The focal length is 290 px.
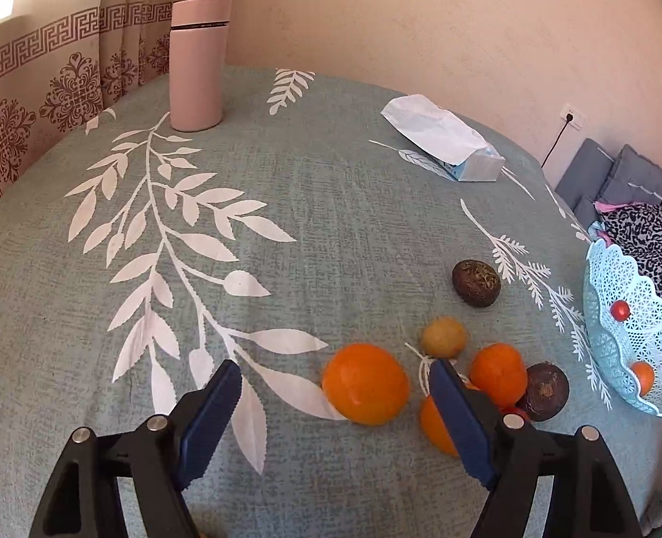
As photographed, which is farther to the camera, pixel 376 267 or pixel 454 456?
pixel 376 267

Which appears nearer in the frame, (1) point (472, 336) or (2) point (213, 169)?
(1) point (472, 336)

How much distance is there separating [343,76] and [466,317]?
3.267ft

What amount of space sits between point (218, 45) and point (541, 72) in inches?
50.47

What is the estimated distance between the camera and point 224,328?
0.15 meters

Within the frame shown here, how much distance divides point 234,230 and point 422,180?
20.4 cm

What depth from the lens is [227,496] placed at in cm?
9.4

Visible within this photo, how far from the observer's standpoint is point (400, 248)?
0.22 metres

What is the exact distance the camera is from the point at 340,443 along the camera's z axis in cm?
12.4

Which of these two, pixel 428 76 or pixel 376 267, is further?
pixel 428 76

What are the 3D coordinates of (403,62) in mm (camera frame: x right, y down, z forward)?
(255, -740, 840)

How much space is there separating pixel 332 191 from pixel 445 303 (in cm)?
13.2

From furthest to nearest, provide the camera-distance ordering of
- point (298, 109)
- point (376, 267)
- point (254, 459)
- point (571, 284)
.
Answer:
point (298, 109), point (571, 284), point (376, 267), point (254, 459)

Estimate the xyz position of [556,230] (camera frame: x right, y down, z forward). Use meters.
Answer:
(0.323, -0.061, 0.330)

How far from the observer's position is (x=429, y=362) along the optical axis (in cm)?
16.4

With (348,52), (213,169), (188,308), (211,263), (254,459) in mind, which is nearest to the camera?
(254,459)

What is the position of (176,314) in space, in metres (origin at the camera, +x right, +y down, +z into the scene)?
(-0.087, 0.025, 0.148)

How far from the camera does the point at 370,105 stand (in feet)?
1.32

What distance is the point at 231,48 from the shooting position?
0.77m

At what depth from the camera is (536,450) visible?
0.171ft

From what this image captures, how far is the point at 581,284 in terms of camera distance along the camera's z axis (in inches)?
10.48

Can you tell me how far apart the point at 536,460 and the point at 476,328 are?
0.488ft

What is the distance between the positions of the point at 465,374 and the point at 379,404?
7.7 cm
